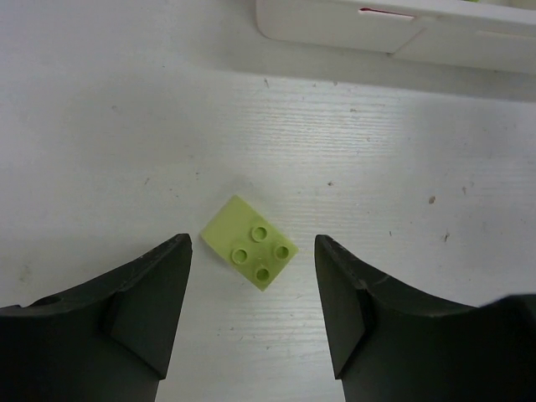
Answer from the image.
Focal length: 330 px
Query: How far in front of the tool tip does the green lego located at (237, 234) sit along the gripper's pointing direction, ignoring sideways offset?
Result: 0.020 meters
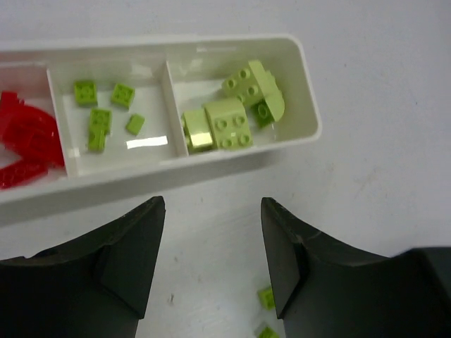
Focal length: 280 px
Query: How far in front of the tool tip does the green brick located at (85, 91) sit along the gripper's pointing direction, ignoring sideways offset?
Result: 0.112 meters
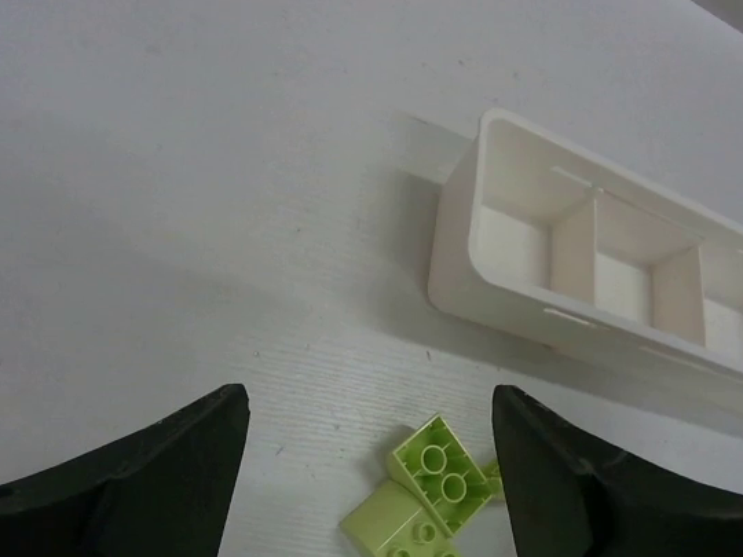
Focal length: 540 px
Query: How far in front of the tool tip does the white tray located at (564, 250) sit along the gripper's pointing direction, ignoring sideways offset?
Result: 0.161 meters
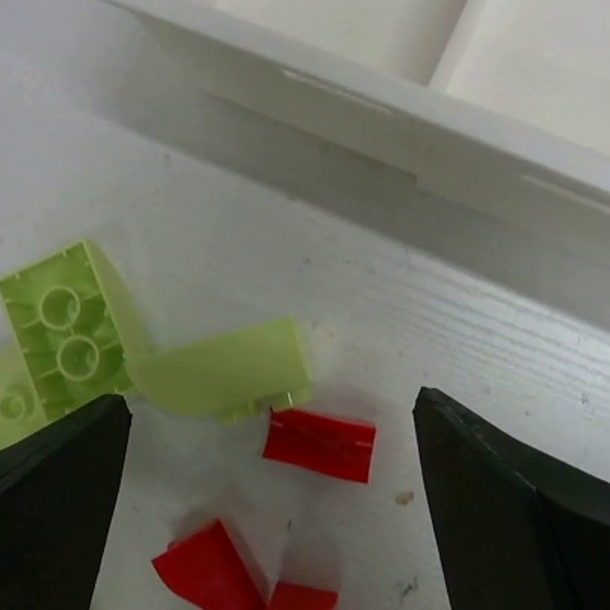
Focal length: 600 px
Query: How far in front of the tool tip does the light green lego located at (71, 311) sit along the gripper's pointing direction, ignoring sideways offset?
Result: 0.035 meters
